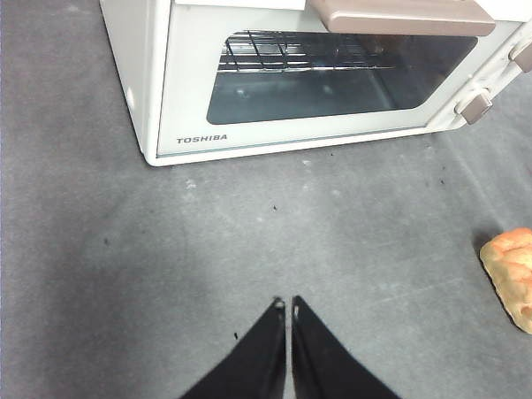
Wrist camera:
> how much do we shift the wrist sideways to center the fingers on the bread
A rough figure will do. Answer in a sentence.
Compared with the fingertips, the bread sits off to the side by 22 cm to the right.
